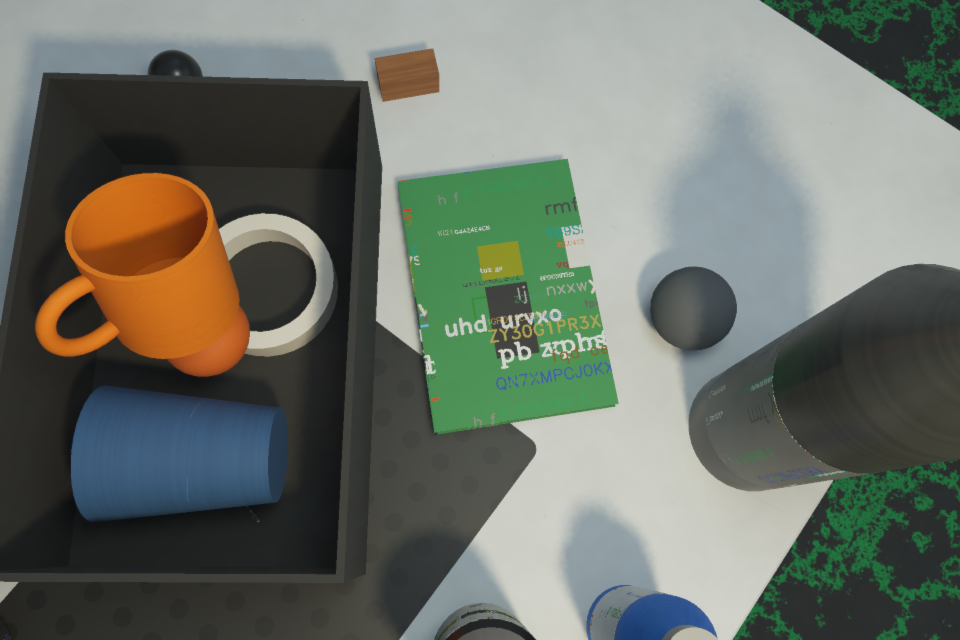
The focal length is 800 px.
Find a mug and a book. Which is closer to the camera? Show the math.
Mug: at (144, 243), depth ~ 49.7 cm
Book: at (504, 296), depth ~ 58.4 cm
Compare the depths: 49.7 < 58.4
Closer to the camera: mug
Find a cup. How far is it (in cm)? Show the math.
Pixel: (174, 454)
Edge pixels: (71, 453), (287, 453)
Size in the image = 287 - 71 = 216 px
Actual size ~ 12.6 cm
Depth = focal length * actual size / size in the image = 800 * 12.6 / 216 = 46.7 cm
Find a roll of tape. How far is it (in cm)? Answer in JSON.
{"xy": [325, 279], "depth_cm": 56.7}
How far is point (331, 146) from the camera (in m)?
0.58
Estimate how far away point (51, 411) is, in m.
0.51
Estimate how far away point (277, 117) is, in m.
0.54
